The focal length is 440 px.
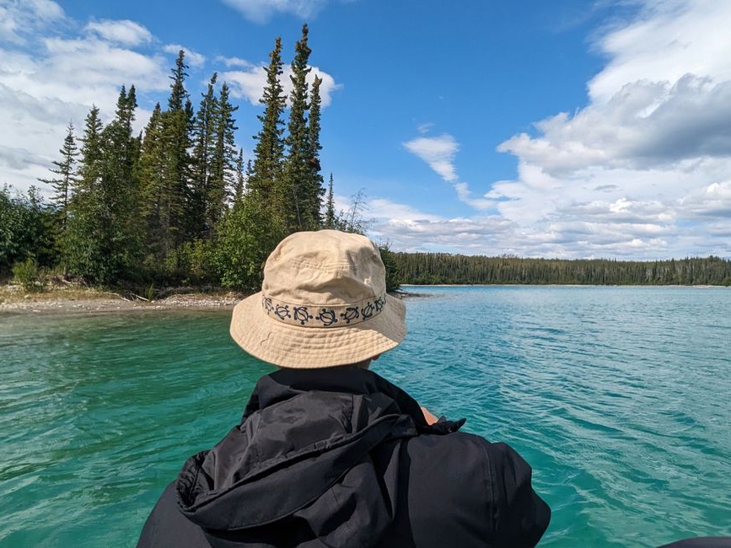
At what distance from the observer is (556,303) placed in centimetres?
5293

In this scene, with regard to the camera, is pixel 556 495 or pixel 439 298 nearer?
pixel 556 495

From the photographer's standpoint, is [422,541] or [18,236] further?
[18,236]

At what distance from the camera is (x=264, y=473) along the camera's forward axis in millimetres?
1281

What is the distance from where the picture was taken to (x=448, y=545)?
1318mm

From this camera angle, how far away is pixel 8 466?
645cm

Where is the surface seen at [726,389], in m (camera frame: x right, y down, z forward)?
(9.14, 2.92, 10.30)

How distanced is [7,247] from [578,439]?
41287 millimetres

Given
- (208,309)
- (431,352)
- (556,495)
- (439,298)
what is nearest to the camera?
(556,495)

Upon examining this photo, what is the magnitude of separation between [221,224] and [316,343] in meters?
46.4

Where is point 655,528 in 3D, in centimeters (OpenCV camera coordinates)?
(329, 289, 470)

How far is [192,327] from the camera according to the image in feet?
72.4

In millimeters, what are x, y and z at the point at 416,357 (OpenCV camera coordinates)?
(1822, 2878, 15156)

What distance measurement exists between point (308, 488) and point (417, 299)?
5476 centimetres

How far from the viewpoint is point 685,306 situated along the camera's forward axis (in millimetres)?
45489

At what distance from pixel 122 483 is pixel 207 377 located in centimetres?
584

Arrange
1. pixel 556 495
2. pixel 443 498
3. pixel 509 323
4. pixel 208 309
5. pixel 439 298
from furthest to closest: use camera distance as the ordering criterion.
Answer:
pixel 439 298, pixel 208 309, pixel 509 323, pixel 556 495, pixel 443 498

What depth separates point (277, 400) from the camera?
5.24ft

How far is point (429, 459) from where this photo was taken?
4.44 feet

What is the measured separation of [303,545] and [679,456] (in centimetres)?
755

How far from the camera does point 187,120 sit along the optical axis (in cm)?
5229

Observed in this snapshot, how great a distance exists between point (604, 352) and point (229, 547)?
17251 mm

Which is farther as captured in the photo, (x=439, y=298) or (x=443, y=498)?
(x=439, y=298)
